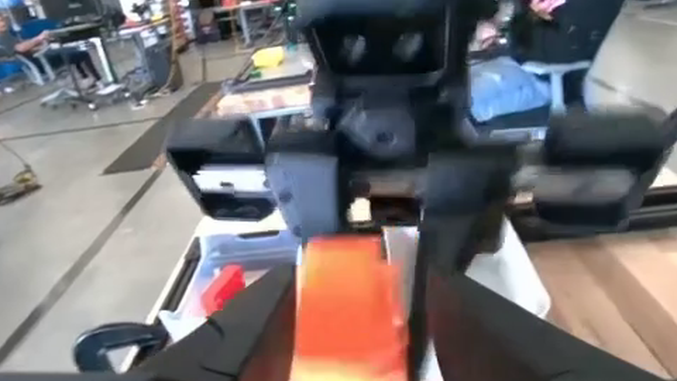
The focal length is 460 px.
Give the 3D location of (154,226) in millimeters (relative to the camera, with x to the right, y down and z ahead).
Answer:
(-1116, 219, 2734)

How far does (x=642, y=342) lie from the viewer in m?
0.43

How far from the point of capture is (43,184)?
369.1 cm

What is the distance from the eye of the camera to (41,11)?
195.54 inches

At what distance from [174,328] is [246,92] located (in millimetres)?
1433

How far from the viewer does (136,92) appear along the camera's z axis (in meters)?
5.37

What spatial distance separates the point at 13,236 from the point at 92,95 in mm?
3250

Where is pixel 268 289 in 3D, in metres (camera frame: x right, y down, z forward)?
(-0.014, 0.019, 0.088)

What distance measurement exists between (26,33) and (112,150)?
2.02m

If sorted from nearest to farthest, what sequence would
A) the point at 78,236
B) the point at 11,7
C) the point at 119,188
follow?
the point at 78,236
the point at 119,188
the point at 11,7

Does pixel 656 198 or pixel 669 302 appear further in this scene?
pixel 656 198

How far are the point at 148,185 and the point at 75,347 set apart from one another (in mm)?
3077

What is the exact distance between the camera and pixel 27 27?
4968 millimetres

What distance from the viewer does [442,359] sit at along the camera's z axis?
3.67 inches

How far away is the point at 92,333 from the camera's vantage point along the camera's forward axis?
0.48m

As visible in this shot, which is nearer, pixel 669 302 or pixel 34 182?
pixel 669 302

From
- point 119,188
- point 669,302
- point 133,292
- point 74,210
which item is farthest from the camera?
point 119,188

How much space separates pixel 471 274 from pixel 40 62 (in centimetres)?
615.1

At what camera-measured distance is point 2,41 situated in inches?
191.72

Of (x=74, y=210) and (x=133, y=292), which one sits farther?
(x=74, y=210)

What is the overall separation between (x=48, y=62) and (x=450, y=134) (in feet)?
20.74

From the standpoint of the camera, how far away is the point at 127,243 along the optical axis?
2.60 meters

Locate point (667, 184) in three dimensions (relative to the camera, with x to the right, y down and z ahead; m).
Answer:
(0.467, -0.009, 0.654)
